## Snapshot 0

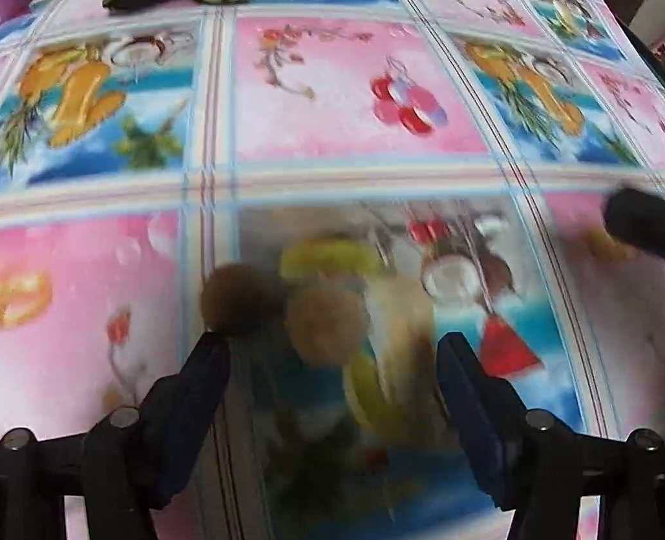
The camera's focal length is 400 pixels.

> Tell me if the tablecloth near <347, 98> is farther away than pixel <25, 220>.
yep
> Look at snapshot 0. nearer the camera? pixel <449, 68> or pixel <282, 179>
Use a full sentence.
Measured from the camera, the closer of pixel <449, 68> and pixel <282, 179> is pixel <282, 179>.
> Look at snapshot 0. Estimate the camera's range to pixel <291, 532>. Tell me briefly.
The distance from the camera to pixel <291, 532> is 102 mm.
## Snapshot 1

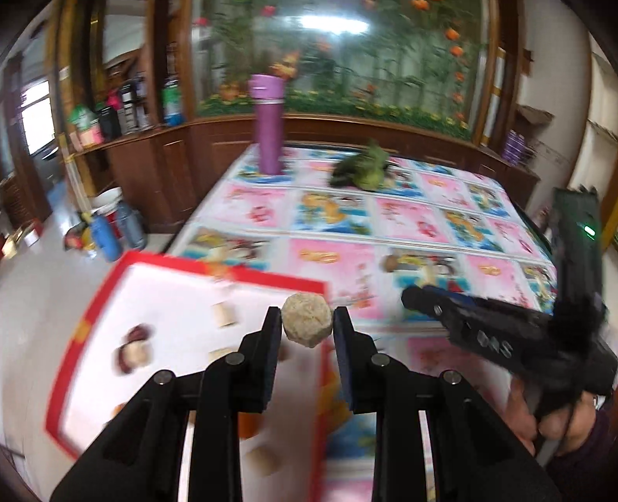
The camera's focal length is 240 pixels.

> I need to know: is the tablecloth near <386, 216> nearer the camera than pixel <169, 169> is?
yep
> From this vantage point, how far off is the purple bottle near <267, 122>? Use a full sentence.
The purple bottle near <267, 122> is at a depth of 430 mm.
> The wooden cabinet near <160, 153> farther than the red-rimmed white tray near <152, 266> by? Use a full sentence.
Relative to the red-rimmed white tray near <152, 266>, the wooden cabinet near <160, 153> is further back by 853 mm.
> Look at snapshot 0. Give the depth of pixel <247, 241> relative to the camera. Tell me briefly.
The depth of pixel <247, 241> is 142 mm.
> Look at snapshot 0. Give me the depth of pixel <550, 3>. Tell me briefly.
The camera sees pixel <550, 3> at a depth of 309 mm.
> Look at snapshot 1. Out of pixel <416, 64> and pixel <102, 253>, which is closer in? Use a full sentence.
For pixel <416, 64> versus pixel <102, 253>, closer to the camera is pixel <416, 64>.
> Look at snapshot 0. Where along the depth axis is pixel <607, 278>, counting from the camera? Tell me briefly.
Pixel <607, 278> is at a depth of 162 mm.
